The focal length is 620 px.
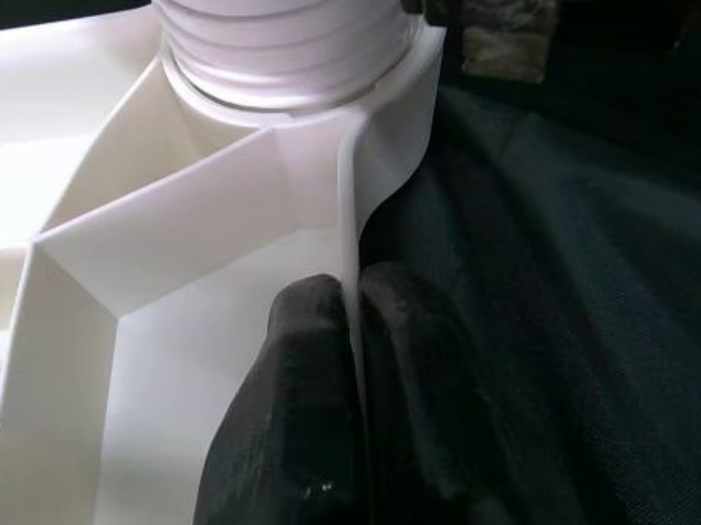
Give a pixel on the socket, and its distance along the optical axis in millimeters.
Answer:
[283,58], 111 millimeters

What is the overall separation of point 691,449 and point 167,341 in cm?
10.7

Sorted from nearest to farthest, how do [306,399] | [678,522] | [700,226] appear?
1. [306,399]
2. [678,522]
3. [700,226]

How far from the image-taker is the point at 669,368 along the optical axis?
0.429 ft

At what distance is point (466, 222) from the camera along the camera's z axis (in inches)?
5.76

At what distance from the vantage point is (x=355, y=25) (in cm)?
10.8

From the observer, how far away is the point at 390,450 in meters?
0.064

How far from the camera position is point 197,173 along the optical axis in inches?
4.77

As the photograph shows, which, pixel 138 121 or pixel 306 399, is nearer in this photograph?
pixel 306 399

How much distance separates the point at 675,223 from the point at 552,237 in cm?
2.8

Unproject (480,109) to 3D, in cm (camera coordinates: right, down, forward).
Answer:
(3.3, -3.9, 16.1)

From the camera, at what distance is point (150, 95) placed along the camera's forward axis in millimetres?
150

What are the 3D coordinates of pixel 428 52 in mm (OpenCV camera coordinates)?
(17, -45, 135)

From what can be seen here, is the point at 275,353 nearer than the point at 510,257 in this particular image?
Yes

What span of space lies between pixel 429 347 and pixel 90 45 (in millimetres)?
145

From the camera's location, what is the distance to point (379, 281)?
0.086 m

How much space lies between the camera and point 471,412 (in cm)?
6.2

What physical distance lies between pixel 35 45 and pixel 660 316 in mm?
173
